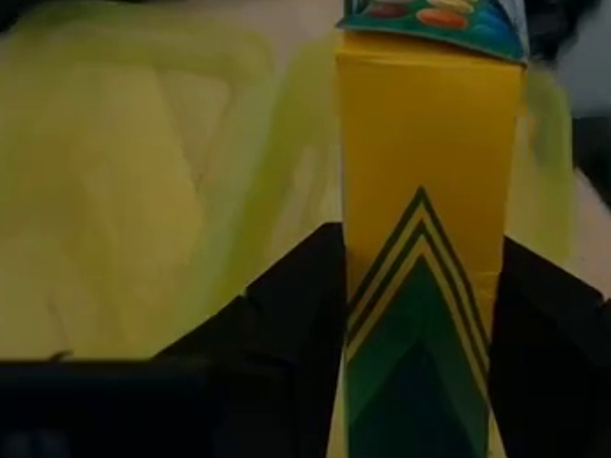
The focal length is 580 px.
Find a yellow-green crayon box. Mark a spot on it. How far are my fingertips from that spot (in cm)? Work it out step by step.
Where the fingertips would meet: at (415, 258), depth ≈ 11.0 cm
Yellow-green crayon box: at (431, 52), depth ≈ 7.1 cm
Forward = object depth - fingertip depth = 7.1 - 11.0 = -3.9 cm
Right of the fingertips ≈ -0.2 cm
Down from the fingertips ≈ -3.2 cm
Total distance = √(forward² + right² + down²) = √((-3.9)² + (-0.2)² + (-3.2)²) = 5.0 cm
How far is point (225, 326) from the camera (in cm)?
6.6
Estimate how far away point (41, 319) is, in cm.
23.7
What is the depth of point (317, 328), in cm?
7.2
